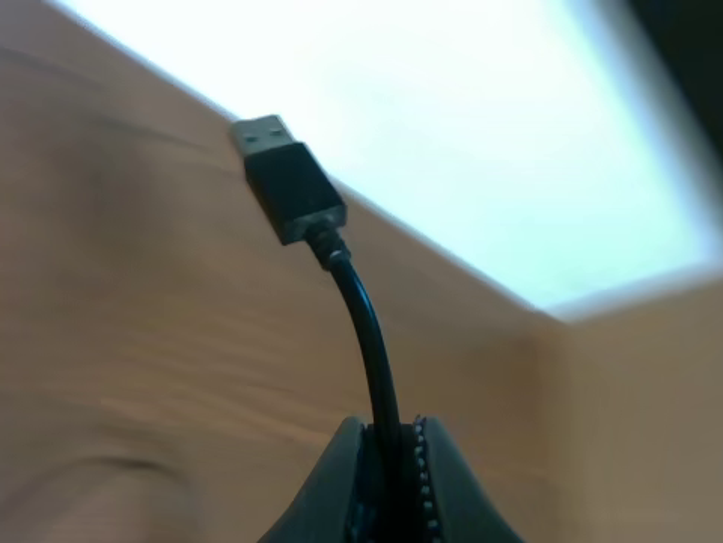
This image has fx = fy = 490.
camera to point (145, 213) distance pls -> 46.6 centimetres
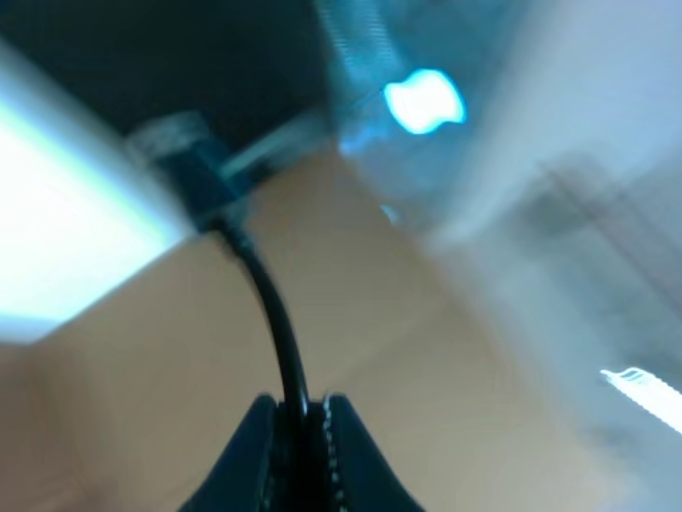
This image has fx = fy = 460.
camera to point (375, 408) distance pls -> 83.5 centimetres
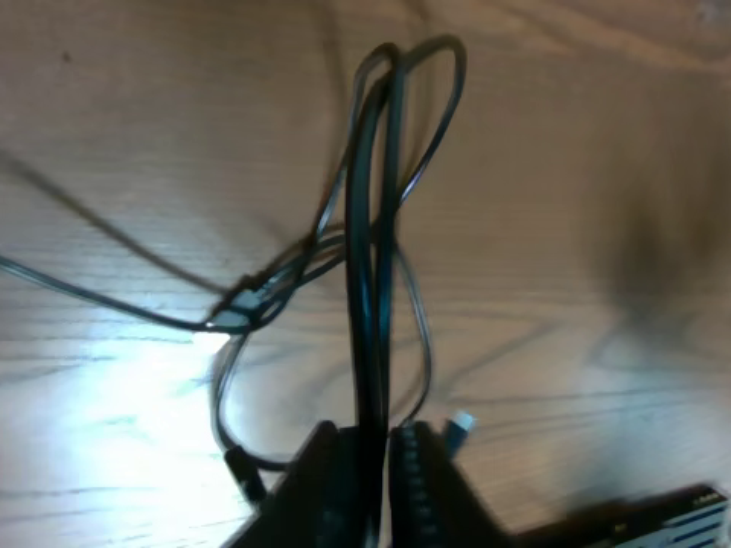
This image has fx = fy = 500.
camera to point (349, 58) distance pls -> 25.0 centimetres
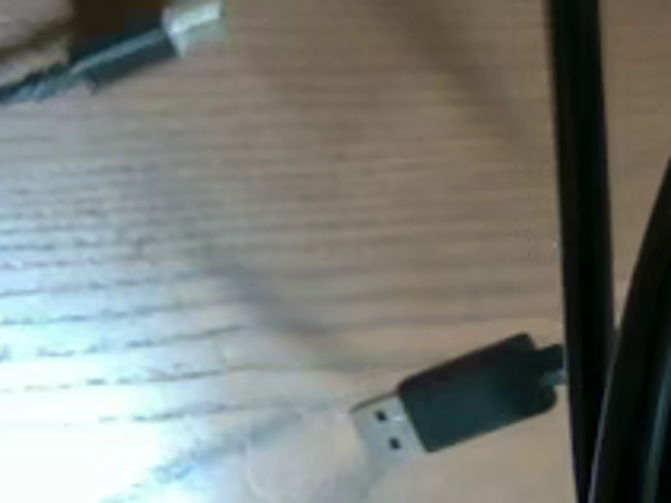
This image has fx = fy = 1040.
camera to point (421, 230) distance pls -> 29.1 centimetres
